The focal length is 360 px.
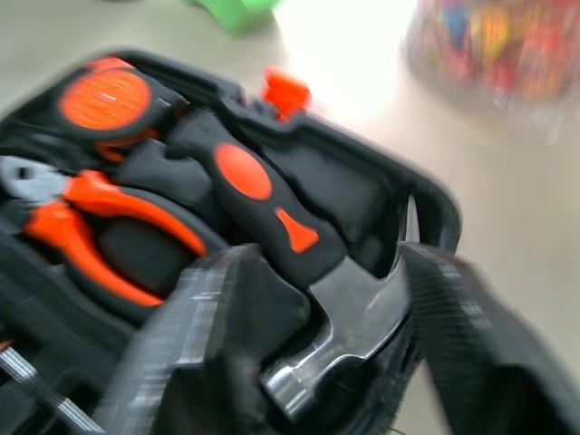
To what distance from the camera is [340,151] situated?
0.177 metres

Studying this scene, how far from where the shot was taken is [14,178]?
0.558 ft

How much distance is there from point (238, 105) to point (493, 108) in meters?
0.164

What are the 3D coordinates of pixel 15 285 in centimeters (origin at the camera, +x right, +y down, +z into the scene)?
(-11.2, 2.8, 14.7)

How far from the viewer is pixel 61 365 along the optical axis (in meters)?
0.136

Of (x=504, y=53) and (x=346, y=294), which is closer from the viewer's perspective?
(x=346, y=294)

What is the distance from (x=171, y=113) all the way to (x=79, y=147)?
0.050m

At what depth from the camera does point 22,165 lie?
0.570ft

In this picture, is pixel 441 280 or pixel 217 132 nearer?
pixel 441 280

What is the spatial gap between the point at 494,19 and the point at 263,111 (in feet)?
0.453

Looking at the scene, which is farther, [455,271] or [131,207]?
[131,207]

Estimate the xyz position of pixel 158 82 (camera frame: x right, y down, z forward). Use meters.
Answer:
(-0.069, -0.075, 0.194)

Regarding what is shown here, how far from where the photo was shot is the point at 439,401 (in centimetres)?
7.3

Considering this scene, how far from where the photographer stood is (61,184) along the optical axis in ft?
0.551

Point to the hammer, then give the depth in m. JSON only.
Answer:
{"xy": [299, 273], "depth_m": 0.145}

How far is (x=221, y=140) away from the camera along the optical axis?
0.174 meters

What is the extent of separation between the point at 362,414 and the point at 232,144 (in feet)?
0.417

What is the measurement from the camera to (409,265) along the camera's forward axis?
93mm
